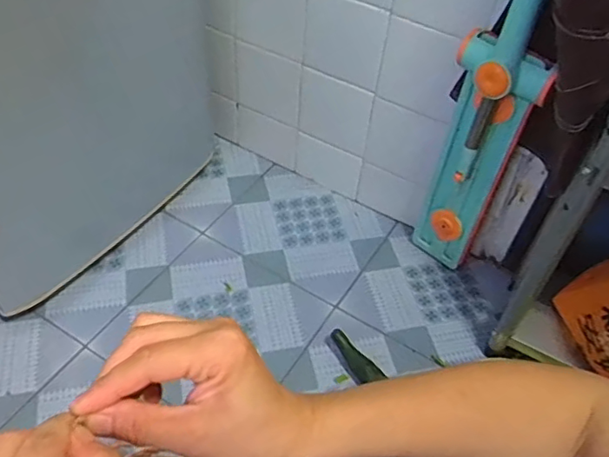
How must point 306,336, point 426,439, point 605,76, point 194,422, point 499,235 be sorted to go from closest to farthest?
point 194,422 < point 426,439 < point 605,76 < point 306,336 < point 499,235

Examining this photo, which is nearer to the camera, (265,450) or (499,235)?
(265,450)

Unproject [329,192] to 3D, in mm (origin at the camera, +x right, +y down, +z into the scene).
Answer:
(52, -75, 1190)

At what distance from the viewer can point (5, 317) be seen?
0.937m

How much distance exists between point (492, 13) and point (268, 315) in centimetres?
58.5

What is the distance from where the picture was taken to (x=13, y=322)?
0.937m

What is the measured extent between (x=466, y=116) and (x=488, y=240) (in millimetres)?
296

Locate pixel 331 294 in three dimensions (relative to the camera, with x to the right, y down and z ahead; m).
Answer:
(0.048, 0.119, 1.025)

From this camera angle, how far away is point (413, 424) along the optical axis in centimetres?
34.3

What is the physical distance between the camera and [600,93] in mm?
685

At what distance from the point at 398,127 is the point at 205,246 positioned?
0.415 meters

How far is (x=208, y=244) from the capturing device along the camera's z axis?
1.080 m

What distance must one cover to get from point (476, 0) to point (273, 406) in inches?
27.33

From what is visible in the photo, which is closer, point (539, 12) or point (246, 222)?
point (539, 12)

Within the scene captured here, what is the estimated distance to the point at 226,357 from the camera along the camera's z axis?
29.5cm

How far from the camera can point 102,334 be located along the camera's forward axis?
3.101ft

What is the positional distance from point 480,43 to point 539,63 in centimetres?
8.9

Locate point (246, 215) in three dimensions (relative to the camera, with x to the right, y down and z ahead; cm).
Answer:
(-11.5, -2.5, 113.3)

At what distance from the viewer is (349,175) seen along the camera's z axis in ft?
3.801

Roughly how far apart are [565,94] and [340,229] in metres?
0.523

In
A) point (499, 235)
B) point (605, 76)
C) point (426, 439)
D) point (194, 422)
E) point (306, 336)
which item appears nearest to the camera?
point (194, 422)

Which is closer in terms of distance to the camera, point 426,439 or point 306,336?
point 426,439

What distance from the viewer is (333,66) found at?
101.4 centimetres
